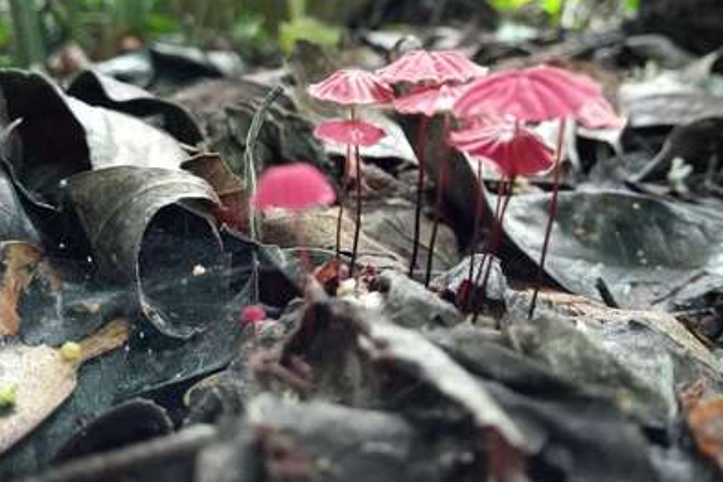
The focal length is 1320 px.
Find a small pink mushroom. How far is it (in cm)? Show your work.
Pixel: (538, 107)
Opposite edges: (530, 68), (532, 315)
Size in pixels = sqrt((532 - 530)**2 + (315 - 68)**2) = 247 px
Physical size ~ 3.3 cm
Distance from the camera = focal length * physical size / size in pixels = 1320 * 3.3 / 247 = 17.6 cm
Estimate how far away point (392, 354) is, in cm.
16.3
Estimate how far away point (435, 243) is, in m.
0.25
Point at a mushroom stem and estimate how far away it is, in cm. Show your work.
Pixel: (550, 216)
Opposite edges: (532, 319), (563, 118)
Size in pixels = sqrt((563 - 532)**2 + (319 - 118)**2) = 203 px
Physical size ~ 3.0 cm
Distance from the camera = focal length * physical size / size in pixels = 1320 * 3.0 / 203 = 19.5 cm
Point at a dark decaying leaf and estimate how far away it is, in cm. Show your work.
Pixel: (403, 376)
Opposite edges: (302, 321), (528, 447)
Size in pixels = sqrt((528 - 302)**2 + (447 - 321)**2) = 259 px
Physical size ~ 3.3 cm
Distance from the camera = focal length * physical size / size in pixels = 1320 * 3.3 / 259 = 16.8 cm
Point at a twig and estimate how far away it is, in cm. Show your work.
Pixel: (251, 157)
Opposite edges: (249, 236), (267, 92)
Size in pixels = sqrt((267 - 249)**2 + (236 - 92)**2) = 145 px
Physical size ~ 2.4 cm
Distance from the camera = focal length * physical size / size in pixels = 1320 * 2.4 / 145 = 21.8 cm
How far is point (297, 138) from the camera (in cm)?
28.2
